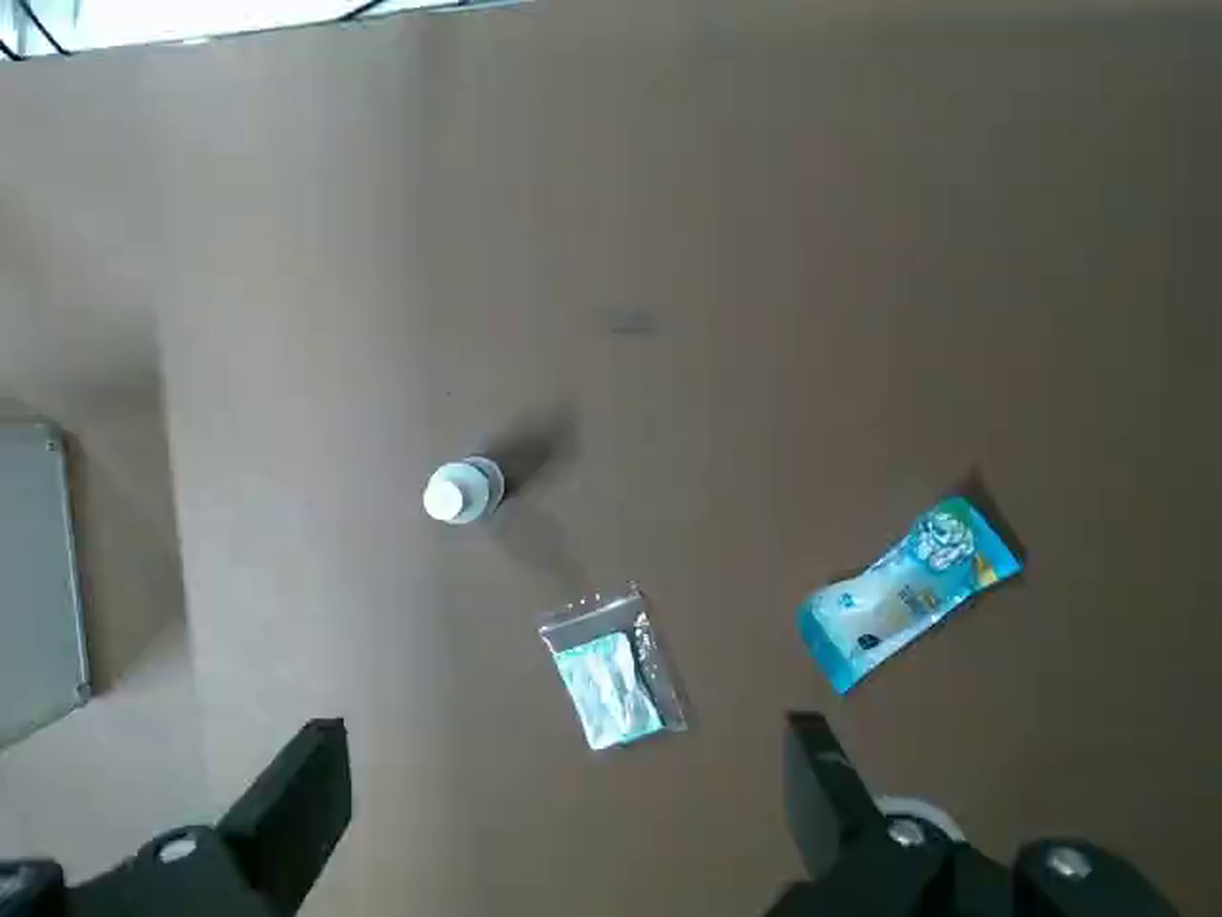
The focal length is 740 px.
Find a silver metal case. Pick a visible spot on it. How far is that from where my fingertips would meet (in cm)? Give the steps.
Where the fingertips would meet: pixel (573, 721), depth ≈ 15.6 cm
Silver metal case: pixel (33, 574), depth ≈ 58.6 cm
Ahead = object depth − fingertip depth = 58.6 − 15.6 = 43.0 cm
Right of the fingertips ≈ -45.5 cm
Down from the fingertips ≈ 3.5 cm
Straight-line distance = √(ahead² + right² + down²) = √(43.0² + (-45.5)² + 3.5²) = 62.7 cm
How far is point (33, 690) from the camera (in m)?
0.58
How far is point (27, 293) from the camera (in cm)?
62.2
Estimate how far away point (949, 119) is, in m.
0.55
